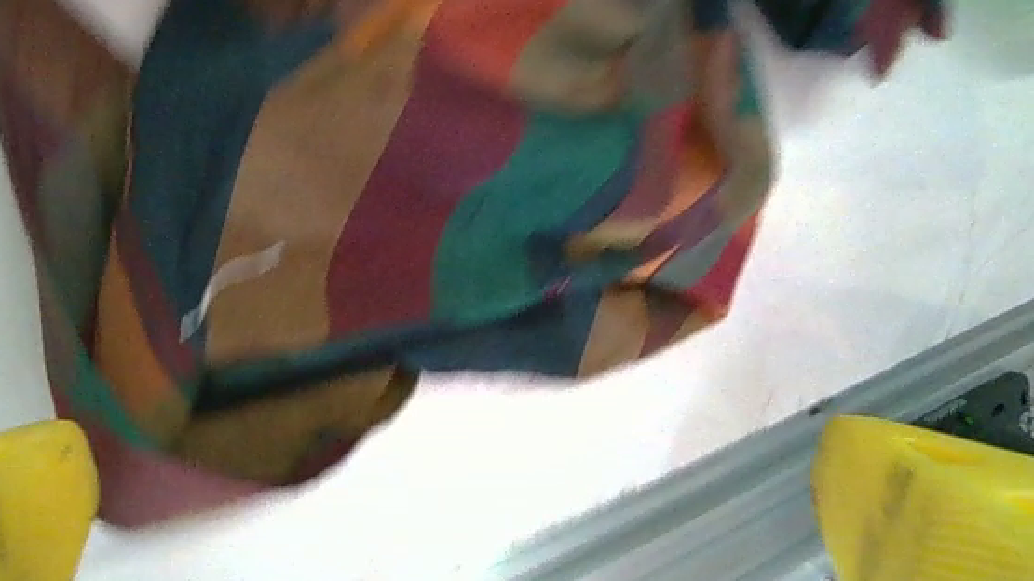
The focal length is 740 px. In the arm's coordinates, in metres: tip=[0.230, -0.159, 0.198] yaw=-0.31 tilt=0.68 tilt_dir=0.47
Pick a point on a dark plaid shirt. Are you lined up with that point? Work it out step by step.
Dark plaid shirt: pixel (401, 168)
Spot straight below the gripper: (234, 323)
Offset right in the picture ≈ 0.045 m
Offset up in the picture ≈ 0.041 m
Picture right, in the arm's axes = (cos(yaw), sin(yaw)) = (cos(-0.31), sin(-0.31)) = (0.952, -0.305)
Picture up, in the arm's axes = (-sin(yaw), cos(yaw)) = (0.305, 0.952)
Move = offset right * picture right + offset up * picture up = 0.045 * (0.952, -0.305) + 0.041 * (0.305, 0.952) = (0.055, 0.025) m
New position = tip + move = (0.230, -0.159) + (0.055, 0.025) = (0.285, -0.134) m
Length of the move = sqrt(0.055^2 + 0.025^2) = 0.060 m
Lined up (within 0.02 m)? 0.060 >= 0.02, so no
